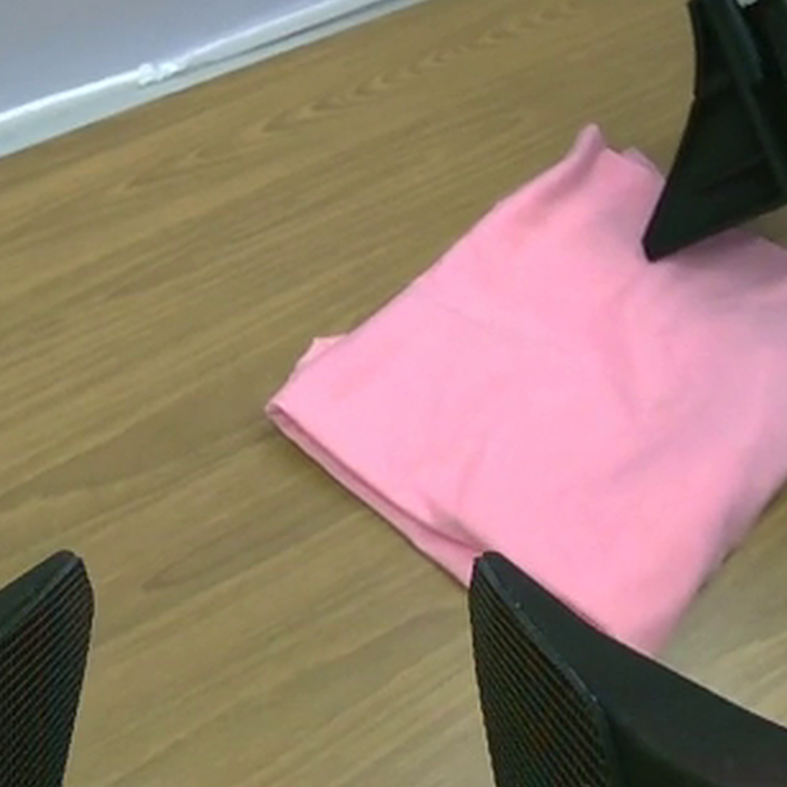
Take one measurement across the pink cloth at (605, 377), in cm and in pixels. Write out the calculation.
True size: about 19.9 cm
Opposite edges: (453, 247), (760, 510)
Size in the image = sqrt((760 - 453)^2 + (510 - 247)^2) = 404 px
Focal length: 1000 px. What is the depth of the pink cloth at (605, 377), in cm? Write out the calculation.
Distance = focal length * true size / size in the image = 1000 * 19.9 / 404 = 49.3 cm
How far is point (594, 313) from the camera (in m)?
0.511
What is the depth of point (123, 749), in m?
0.390
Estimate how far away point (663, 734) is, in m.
0.081
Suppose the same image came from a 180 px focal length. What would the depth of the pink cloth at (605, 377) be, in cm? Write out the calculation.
Distance = focal length * true size / size in the image = 180 * 19.9 / 404 = 8.9 cm
